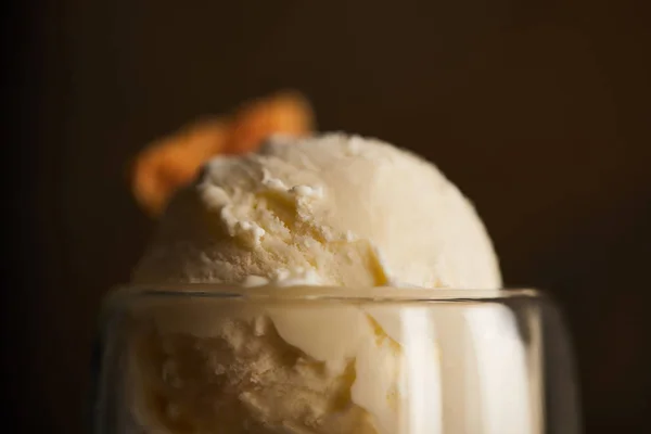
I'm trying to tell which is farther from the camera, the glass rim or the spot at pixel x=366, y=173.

spot at pixel x=366, y=173

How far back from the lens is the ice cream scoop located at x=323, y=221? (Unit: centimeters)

17.7

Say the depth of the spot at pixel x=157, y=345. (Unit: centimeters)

16.5

